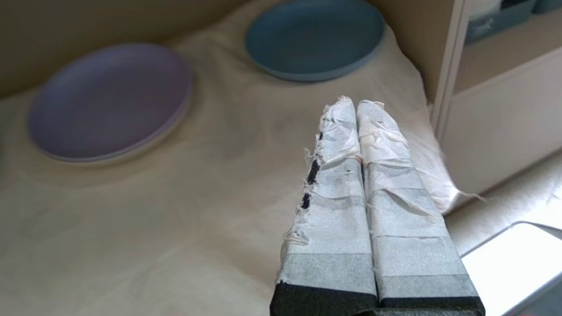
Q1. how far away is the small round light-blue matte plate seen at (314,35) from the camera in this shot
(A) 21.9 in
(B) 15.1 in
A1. A

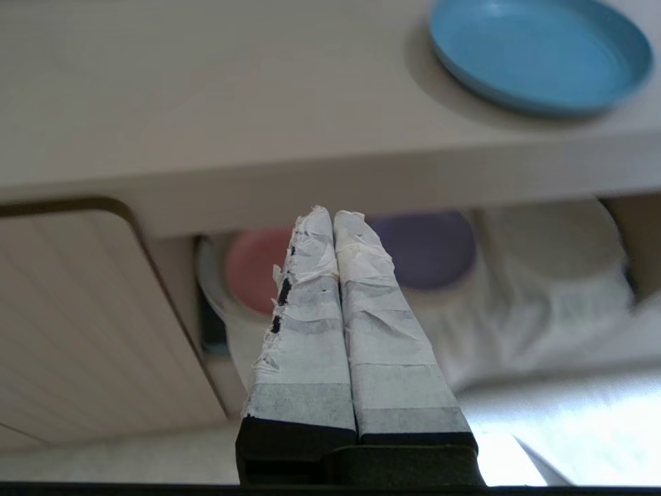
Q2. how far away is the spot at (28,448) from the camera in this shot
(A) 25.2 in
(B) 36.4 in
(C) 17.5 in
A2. B

